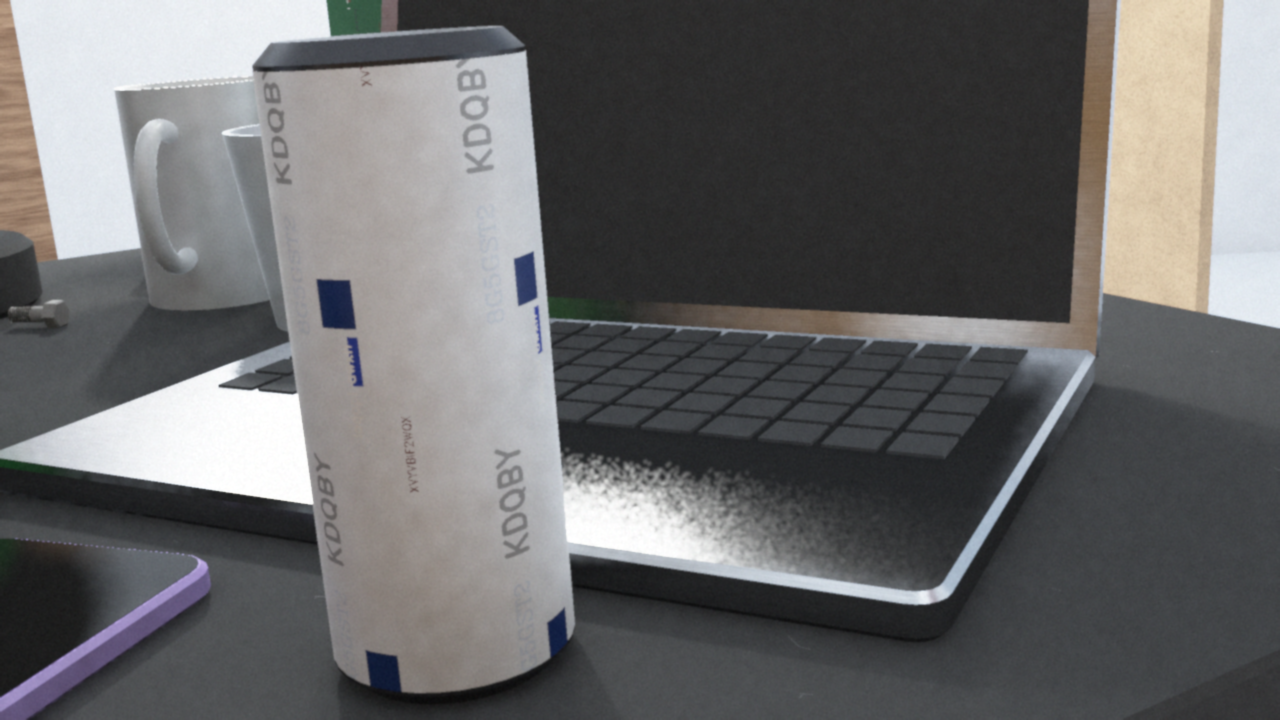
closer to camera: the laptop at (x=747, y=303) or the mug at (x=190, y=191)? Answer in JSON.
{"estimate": "laptop"}
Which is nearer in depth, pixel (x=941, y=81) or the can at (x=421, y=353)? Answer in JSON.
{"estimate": "can at (x=421, y=353)"}
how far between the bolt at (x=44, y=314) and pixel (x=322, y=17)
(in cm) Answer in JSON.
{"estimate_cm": 337.7}
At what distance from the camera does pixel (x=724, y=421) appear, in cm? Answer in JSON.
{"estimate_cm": 39.9}
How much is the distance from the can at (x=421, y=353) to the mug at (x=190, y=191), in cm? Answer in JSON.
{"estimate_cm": 44.5}
